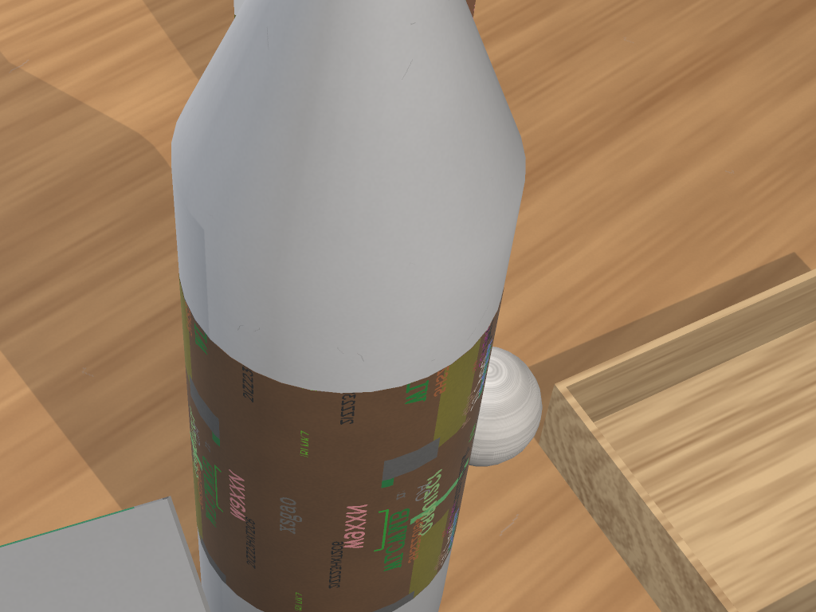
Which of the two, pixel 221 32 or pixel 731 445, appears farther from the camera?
pixel 221 32

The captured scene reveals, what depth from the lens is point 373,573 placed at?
37.7 cm

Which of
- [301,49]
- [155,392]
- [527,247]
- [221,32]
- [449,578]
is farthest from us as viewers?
[221,32]

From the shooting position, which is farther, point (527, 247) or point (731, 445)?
point (527, 247)

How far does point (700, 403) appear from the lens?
0.501 m

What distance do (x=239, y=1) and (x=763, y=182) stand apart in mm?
221

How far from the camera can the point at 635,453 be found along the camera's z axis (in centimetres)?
48.6

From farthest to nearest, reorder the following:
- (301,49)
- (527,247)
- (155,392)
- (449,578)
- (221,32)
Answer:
1. (221,32)
2. (527,247)
3. (155,392)
4. (449,578)
5. (301,49)

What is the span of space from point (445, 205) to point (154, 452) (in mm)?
224

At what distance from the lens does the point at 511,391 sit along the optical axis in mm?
455

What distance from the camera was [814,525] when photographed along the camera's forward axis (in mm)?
473

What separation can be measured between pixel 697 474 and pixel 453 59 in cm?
25.0

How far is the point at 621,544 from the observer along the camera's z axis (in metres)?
0.459

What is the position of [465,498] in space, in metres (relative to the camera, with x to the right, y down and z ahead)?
(0.019, 0.063, 0.473)

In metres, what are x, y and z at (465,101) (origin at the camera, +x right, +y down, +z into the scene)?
(0.011, -0.040, 0.278)

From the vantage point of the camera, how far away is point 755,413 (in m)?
0.500

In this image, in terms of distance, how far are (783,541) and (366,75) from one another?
270 mm

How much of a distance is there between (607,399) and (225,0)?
26.1 cm

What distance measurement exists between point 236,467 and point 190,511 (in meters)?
0.120

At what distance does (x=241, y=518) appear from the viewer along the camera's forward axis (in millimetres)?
366

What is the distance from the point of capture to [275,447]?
0.332 m

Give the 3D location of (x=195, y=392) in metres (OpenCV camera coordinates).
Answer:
(-0.051, 0.021, 0.346)

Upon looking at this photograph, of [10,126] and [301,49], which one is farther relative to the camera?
[10,126]
